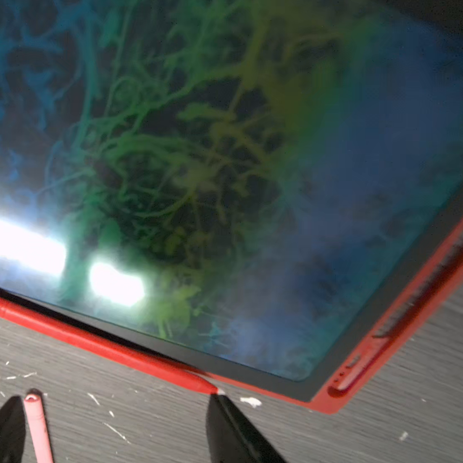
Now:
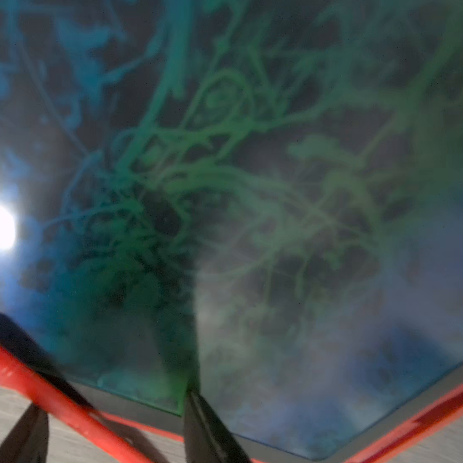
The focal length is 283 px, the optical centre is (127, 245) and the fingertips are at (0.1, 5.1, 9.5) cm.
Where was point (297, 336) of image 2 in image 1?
[235, 256]
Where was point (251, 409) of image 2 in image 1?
[221, 329]
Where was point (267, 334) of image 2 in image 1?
[211, 257]
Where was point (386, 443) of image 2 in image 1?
[362, 363]
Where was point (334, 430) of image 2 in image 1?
[303, 348]
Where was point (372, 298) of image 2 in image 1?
[284, 216]
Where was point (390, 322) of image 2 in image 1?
[310, 235]
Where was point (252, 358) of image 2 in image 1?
[206, 280]
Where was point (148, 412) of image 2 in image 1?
[137, 336]
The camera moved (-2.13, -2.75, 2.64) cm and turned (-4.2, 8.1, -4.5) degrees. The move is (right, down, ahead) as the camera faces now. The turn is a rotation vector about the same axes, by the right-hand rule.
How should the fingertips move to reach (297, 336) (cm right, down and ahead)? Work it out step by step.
Match in image 1: (235, 256)
Lens distortion: small
Without the rotation = (235, 256) rotated by (4.2, -8.1, 4.5) degrees = (191, 242)
Shift in x = 191 − 297 = -106 px
Pixels from centre = 191 − 127 = 64 px
Depth = (focal length × move right − pixels from centre × move ahead) / shift = (283 × (-2.13) − 64 × 2.64) / (-106) = (-602.79 − 168.96) / (-106) = -771.75 / (-106) = 7.3 cm
Right of the camera = (x − centre x) × depth / focal length = (297 − 127) × 7.3 / 283 = 4.4 cm
Down from the camera = (y − centre y) × depth / focal length = (336 − 245) × 7.3 / 283 = 2.3 cm
Offset = (right, down, depth) − fingertips = (4.4, 2.3, 7.3) − (0.1, 5.1, 9.5) = (4.3, -2.8, -2.2) cm
Between the fingers? no
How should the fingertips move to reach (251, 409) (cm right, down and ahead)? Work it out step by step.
Match in image 1: (221, 329)
Lens distortion: small
Without the rotation = (221, 329) rotated by (4.2, -8.1, 4.5) degrees = (171, 310)
Shift in y = 310 − 409 = -99 px
Pixels from centre = 310 − 245 = 65 px
Depth = (focal length × move down − pixels from centre × move ahead) / shift = (283 × (-2.75) − 65 × 2.64) / (-99) = (-778.25 − 171.6) / (-99) = -949.85 / (-99) = 9.6 cm
Right of the camera ≈ 4.2 cm
Down from the camera ≈ 5.2 cm
Offset = (right, down, depth) − fingertips = (4.2, 5.2, 9.6) − (0.1, 5.1, 9.5) = (4.1, 0.1, 0.1) cm
Between the fingers? maybe
